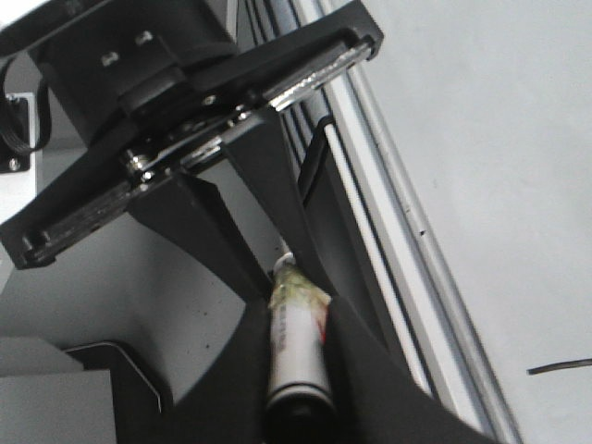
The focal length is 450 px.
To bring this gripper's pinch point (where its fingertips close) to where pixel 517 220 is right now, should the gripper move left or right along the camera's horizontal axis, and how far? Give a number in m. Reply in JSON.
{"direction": "right", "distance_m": 0.111}

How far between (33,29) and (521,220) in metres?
0.22

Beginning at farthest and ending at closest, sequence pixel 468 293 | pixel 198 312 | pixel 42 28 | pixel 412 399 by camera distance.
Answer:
pixel 198 312
pixel 468 293
pixel 42 28
pixel 412 399

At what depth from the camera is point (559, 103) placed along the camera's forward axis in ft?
0.66

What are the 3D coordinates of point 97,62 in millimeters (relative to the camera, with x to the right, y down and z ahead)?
(-63, -47, 142)

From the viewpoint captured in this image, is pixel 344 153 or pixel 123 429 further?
pixel 123 429

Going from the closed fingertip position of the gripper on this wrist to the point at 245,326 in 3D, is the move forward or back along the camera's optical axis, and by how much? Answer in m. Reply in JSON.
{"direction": "back", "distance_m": 0.021}

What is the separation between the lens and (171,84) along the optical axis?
131mm

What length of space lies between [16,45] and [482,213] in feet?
0.76

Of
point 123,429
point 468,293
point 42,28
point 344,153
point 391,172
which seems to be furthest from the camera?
point 123,429

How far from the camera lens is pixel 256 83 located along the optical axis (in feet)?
0.51

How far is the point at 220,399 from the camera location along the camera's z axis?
71 mm

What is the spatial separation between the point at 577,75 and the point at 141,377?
902 millimetres

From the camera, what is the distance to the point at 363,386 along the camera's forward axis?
0.07m

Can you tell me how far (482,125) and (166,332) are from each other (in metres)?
0.95

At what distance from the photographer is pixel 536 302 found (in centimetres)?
23.0

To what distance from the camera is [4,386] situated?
1.860 ft

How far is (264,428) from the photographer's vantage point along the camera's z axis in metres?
0.08

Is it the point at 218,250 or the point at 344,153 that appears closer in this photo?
the point at 218,250

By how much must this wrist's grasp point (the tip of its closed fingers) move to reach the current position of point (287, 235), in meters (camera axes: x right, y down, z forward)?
(-0.005, -0.024, 0.036)

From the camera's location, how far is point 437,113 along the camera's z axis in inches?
11.30

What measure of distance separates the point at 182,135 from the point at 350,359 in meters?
0.10

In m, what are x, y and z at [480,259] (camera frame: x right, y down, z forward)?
(0.106, 0.028, 0.267)

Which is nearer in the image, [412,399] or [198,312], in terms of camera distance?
[412,399]

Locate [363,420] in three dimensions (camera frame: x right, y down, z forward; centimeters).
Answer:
(0.9, 3.0, 6.5)

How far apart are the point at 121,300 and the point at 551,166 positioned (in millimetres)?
1034

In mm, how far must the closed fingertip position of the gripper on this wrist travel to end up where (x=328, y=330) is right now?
22
